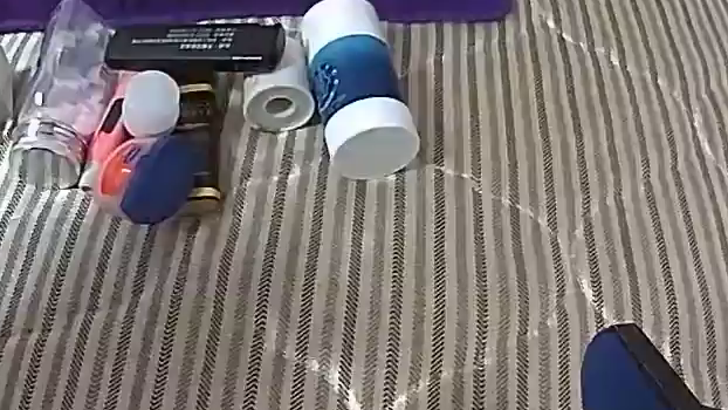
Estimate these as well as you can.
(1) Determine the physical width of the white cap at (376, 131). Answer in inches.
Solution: Around 1.4 inches, I'd say.
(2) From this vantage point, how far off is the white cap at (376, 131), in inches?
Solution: 10.6 inches from the camera.
